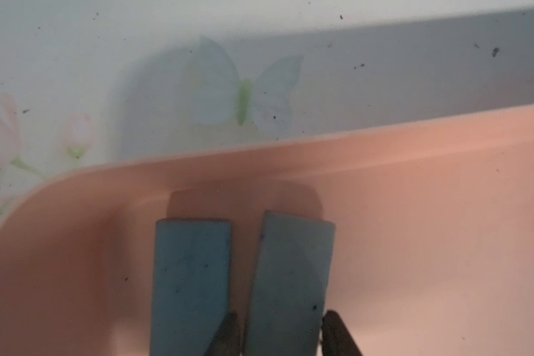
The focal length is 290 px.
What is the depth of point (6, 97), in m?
0.104
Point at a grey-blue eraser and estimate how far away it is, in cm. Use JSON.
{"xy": [288, 277], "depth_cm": 9.7}
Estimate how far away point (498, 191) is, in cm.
11.5
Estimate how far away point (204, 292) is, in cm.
9.6
